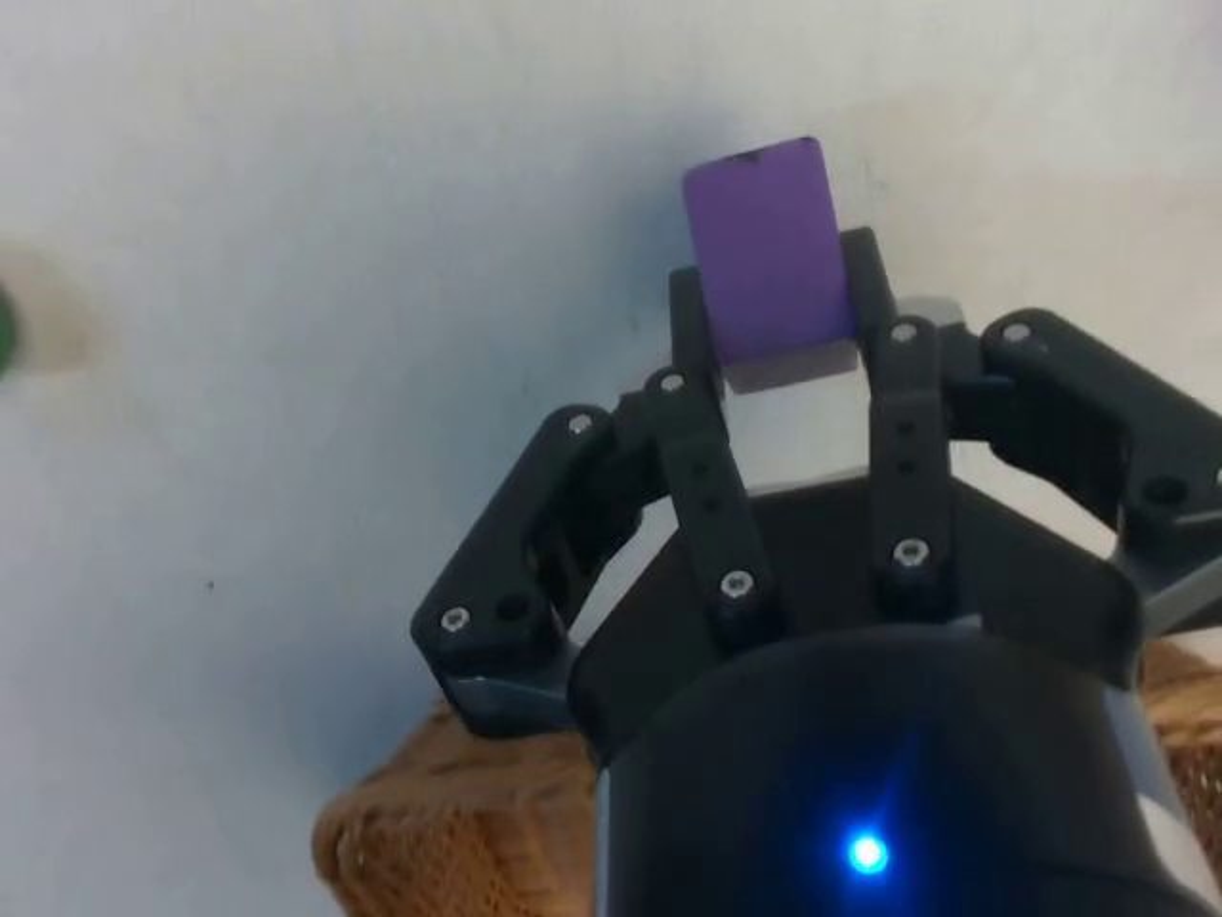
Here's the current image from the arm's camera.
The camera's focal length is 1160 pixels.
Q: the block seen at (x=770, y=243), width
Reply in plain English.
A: The real width of the block seen at (x=770, y=243) is roughly 2.4 cm.
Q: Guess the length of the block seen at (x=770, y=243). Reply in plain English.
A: Based on the photo, the length of the block seen at (x=770, y=243) is estimated at 4.1 cm.
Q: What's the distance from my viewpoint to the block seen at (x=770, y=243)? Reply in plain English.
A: Measured from the camera, the block seen at (x=770, y=243) is 20.5 cm away.
